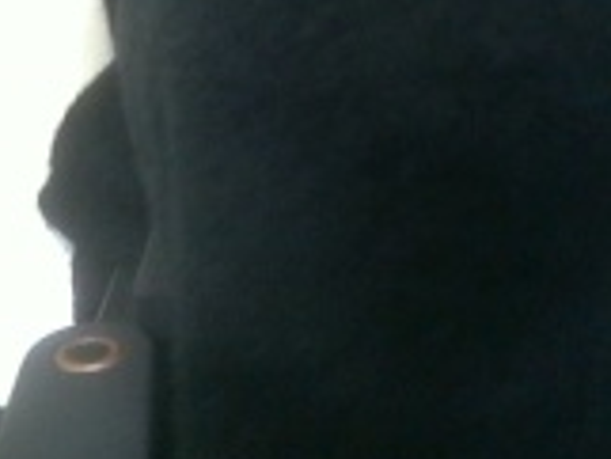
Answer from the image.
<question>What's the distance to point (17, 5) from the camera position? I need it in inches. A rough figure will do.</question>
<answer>Approximately 5 inches.</answer>
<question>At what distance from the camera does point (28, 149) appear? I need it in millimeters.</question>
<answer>Approximately 133 millimeters.</answer>
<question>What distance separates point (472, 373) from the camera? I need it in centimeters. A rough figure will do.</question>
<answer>Approximately 6 centimeters.</answer>
